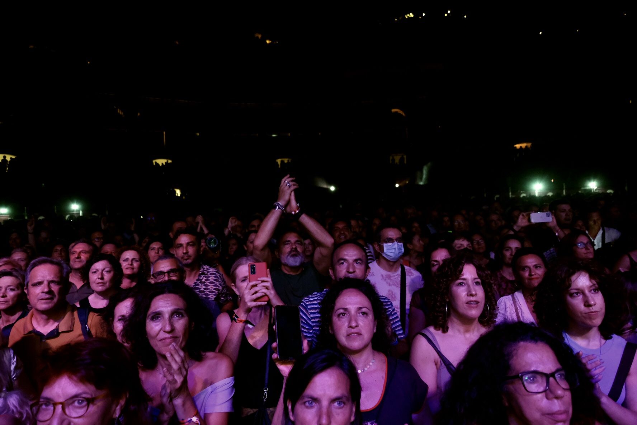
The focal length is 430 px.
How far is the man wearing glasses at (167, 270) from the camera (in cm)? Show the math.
Endpoints: (151, 272), (184, 272)
Real size ≈ 31.1 cm
Apparent size = 184 - 151 = 33 px
Depth = focal length · real size / apparent size = 430 · 31.1 / 33 = 405.2 cm
